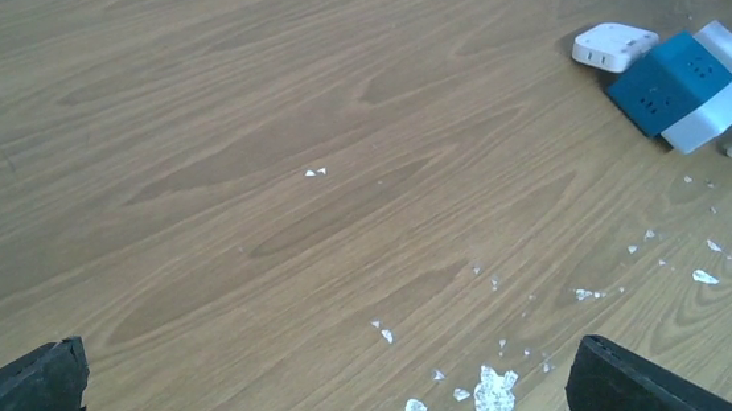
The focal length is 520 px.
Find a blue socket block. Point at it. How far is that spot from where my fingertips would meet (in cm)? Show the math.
Where the fingertips would meet: at (324, 372), depth ≈ 9.5 cm
Blue socket block: at (679, 75), depth ≈ 41.8 cm
Ahead = object depth - fingertip depth = 41.8 - 9.5 = 32.3 cm
Right of the fingertips ≈ 29.2 cm
Down from the fingertips ≈ -12.4 cm
Distance = sqrt(ahead^2 + right^2 + down^2) = sqrt(32.3^2 + 29.2^2 + (-12.4)^2) = 45.3 cm
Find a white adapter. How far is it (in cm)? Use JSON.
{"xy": [611, 48], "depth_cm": 45.9}
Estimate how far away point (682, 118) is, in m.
0.427
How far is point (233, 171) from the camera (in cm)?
36.3
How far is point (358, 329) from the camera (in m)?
0.331
